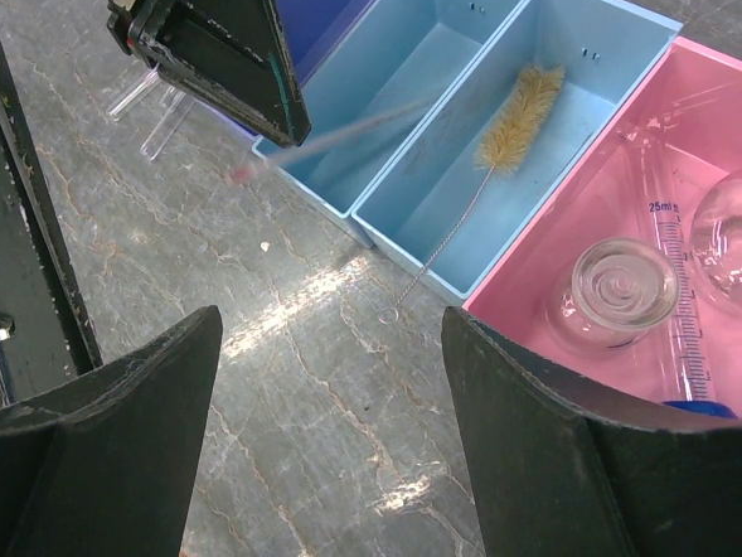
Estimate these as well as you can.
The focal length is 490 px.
To reach the pink bin @ 704,91 from the image centre, should the gripper move away from or towards the image's left edge?
[1] towards
[2] away from

2

If the robot grabbed at the view's centre and missed the pink bin @ 704,91, on which side of the pink bin @ 704,91 did that attempt land, left or right?
[1] right
[2] left

2

